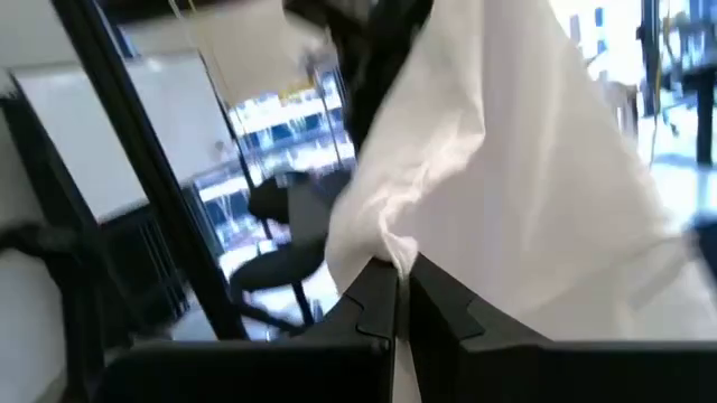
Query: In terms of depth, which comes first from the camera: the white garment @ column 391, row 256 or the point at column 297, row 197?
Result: white garment @ column 391, row 256
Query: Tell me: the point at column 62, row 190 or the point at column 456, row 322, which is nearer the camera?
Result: point at column 456, row 322
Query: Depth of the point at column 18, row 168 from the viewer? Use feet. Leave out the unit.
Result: 7.7
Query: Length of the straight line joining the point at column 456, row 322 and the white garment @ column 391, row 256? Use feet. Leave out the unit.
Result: 0.1
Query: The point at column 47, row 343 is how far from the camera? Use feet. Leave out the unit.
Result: 7.8
